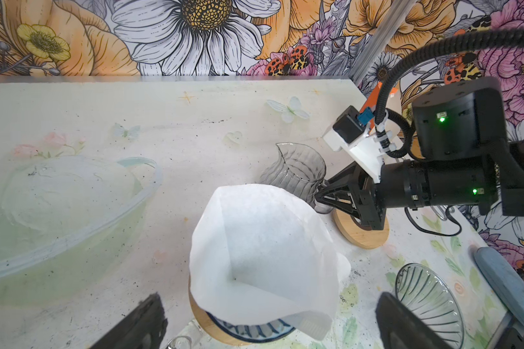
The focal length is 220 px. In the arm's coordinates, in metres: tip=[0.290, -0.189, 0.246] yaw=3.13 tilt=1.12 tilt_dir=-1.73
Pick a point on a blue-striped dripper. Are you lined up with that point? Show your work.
Blue-striped dripper: pixel (251, 332)
Spot straight below the gripper: (251, 318)
Offset right in the picture ≈ 0.007 m
Offset up in the picture ≈ -0.004 m
Picture right, in the arm's axes = (cos(yaw), sin(yaw)) = (cos(3.13), sin(3.13)) = (-1.000, 0.012)
Picture up, in the arm's axes = (-sin(yaw), cos(yaw)) = (-0.012, -1.000)
Move = offset right × picture right + offset up × picture up = 0.007 × (-1.000, 0.012) + (-0.004) × (-0.012, -1.000) = (-0.007, 0.004) m
Goal = tip + move = (0.290, -0.189) + (-0.007, 0.004) = (0.283, -0.185) m
Distance to move = √((-0.007)² + 0.004²) = 0.008 m
Lined up (within 0.02 m)? 0.008 < 0.02, so yes
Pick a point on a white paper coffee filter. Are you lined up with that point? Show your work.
White paper coffee filter: pixel (264, 252)
Spot straight below the gripper: (251, 318)
Offset right in the picture ≈ 0.023 m
Offset up in the picture ≈ 0.056 m
Picture right, in the arm's axes = (cos(yaw), sin(yaw)) = (cos(3.13), sin(3.13)) = (-1.000, 0.012)
Picture up, in the arm's axes = (-sin(yaw), cos(yaw)) = (-0.012, -1.000)
Move = offset right × picture right + offset up × picture up = 0.023 × (-1.000, 0.012) + 0.056 × (-0.012, -1.000) = (-0.024, -0.056) m
Goal = tip + move = (0.290, -0.189) + (-0.024, -0.056) = (0.266, -0.245) m
Distance to move = √((-0.024)² + (-0.056)²) = 0.061 m
Lined up (within 0.02 m)? 0.061 ≥ 0.02, so no
